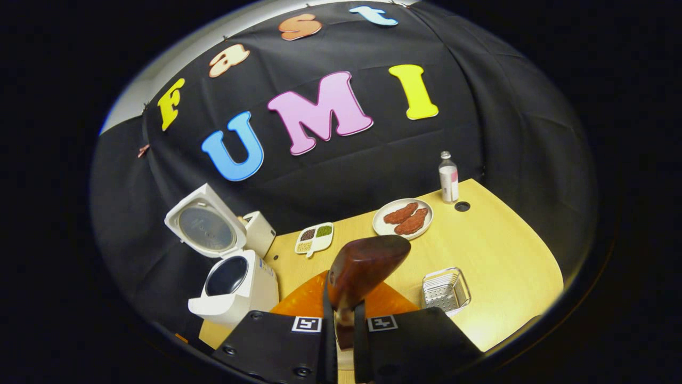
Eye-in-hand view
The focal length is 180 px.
camera-to-wooden spoon at pixel [365, 266] distance: 6.4 cm
more distant: the spot at [460, 247] or the bottle at pixel [449, 184]: the bottle at pixel [449, 184]
z offset the plate at pixel [382, 226] from the spot at [409, 259]: 15.4 cm
nearer to lens (the spot at [332, 259] / the spot at [343, 148]): the spot at [332, 259]
